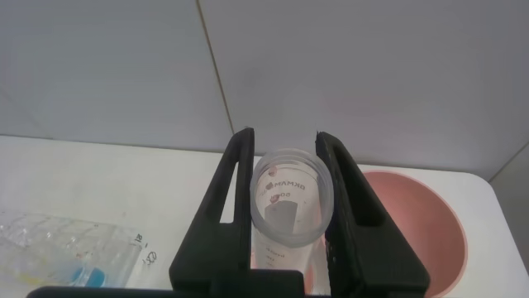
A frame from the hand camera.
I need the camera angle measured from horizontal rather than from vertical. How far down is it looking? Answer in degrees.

50

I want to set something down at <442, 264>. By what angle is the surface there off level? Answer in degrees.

68

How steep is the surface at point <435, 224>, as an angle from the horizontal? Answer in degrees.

66

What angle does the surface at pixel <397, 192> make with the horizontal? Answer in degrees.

67

